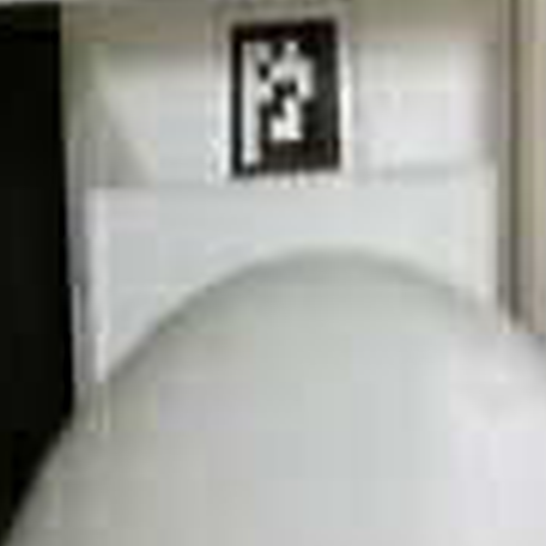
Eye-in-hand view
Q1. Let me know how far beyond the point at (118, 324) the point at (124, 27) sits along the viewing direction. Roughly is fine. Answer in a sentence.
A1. Relative to the camera, the point at (124, 27) is deeper than the point at (118, 324) by 47 mm.

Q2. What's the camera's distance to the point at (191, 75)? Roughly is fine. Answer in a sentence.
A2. The distance between the lens and the point at (191, 75) is 176 mm.

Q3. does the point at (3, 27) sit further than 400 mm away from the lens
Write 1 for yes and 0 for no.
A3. 0

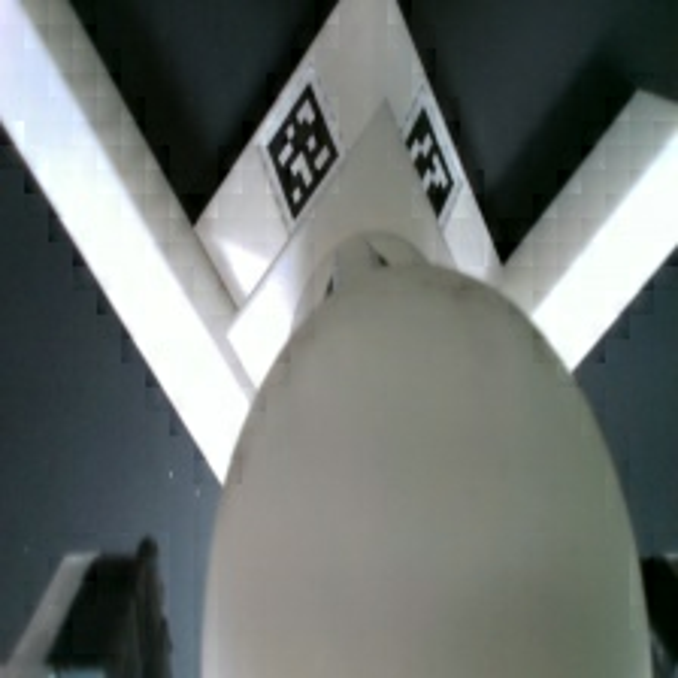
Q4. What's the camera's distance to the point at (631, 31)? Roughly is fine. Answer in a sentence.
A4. The distance between the lens and the point at (631, 31) is 180 mm.

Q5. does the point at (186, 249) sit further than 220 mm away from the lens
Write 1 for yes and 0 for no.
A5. 0

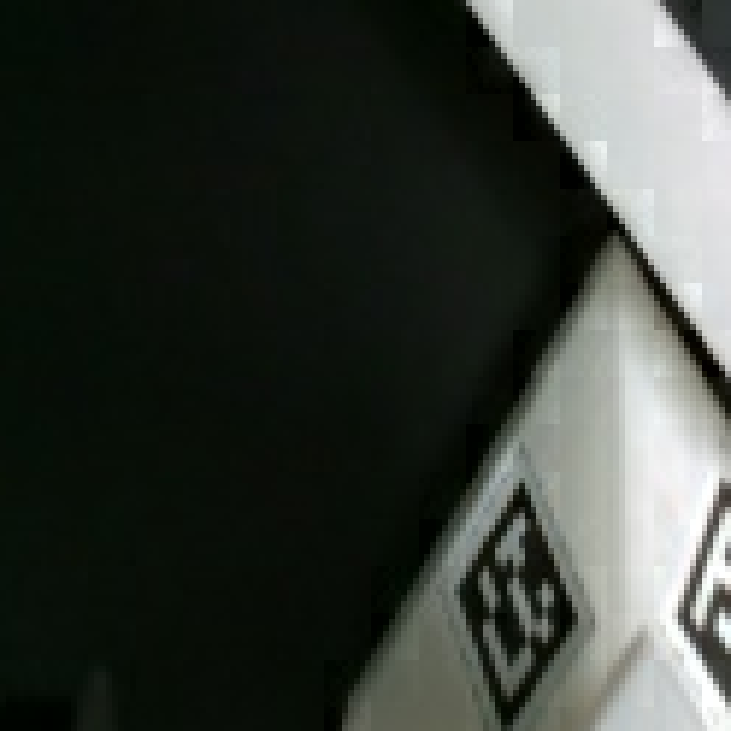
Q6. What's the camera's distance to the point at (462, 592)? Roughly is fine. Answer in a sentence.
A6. The distance between the lens and the point at (462, 592) is 197 mm.

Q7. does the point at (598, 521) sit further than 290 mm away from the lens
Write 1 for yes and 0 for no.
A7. 0

